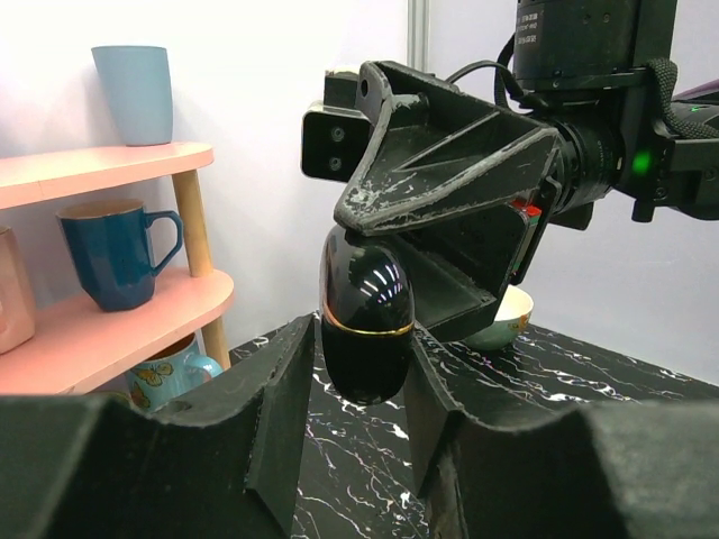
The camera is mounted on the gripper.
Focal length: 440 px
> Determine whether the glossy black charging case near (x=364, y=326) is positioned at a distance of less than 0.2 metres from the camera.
yep
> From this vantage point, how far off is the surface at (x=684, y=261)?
about 0.680 metres
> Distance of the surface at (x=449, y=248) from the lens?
about 0.189 metres
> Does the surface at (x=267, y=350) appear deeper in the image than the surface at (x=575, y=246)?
nope
